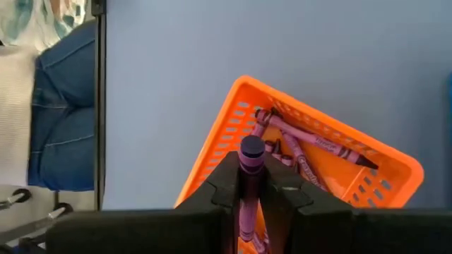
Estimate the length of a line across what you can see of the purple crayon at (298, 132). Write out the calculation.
Actual span: about 9.1 cm
Endpoints: (255, 112), (377, 168)
Apparent span = sqrt((377 - 255)^2 + (168 - 112)^2) = 134 px
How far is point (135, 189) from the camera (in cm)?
27.2
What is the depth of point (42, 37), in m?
1.57
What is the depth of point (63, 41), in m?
0.51
